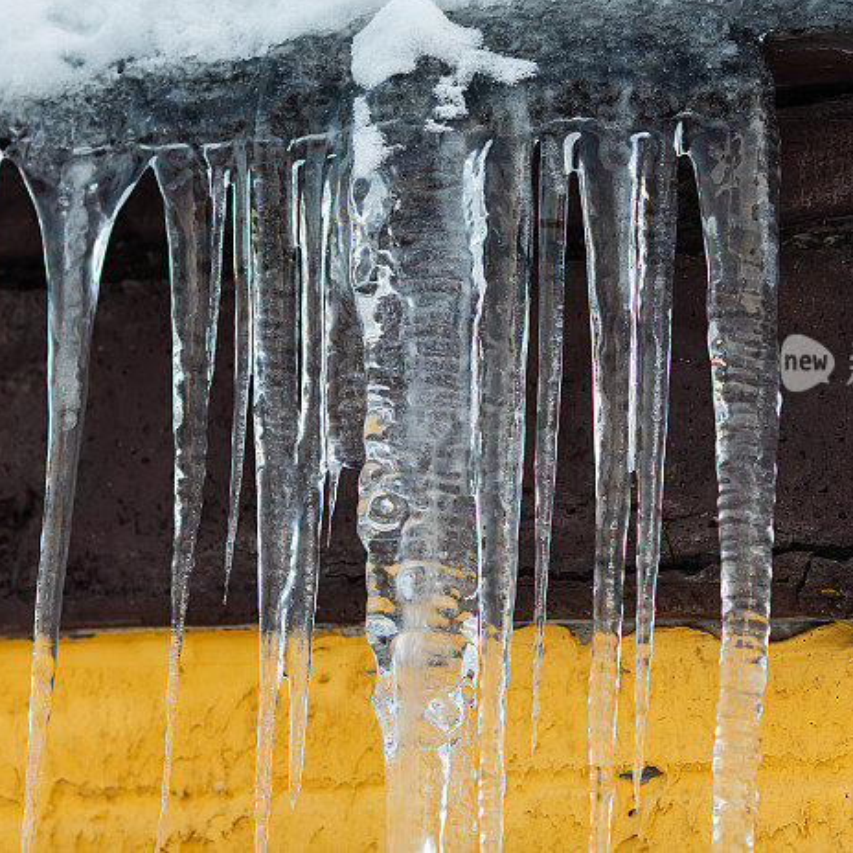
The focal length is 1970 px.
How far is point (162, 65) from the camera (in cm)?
132.2
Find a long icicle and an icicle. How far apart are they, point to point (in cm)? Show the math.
Long icicle: pixel (418, 467), depth ≈ 131.0 cm
Icicle: pixel (739, 432), depth ≈ 132.3 cm
Gap in the image plane ≈ 21.7 cm
Depth gap = 132.3 - 131.0 = 1.3 cm
Distance = sqrt(gap in the image plane^2 + depth gap^2) = sqrt(21.7^2 + 1.3^2) = 21.7 cm
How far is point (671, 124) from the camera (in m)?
1.308
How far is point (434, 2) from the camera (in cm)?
127.8
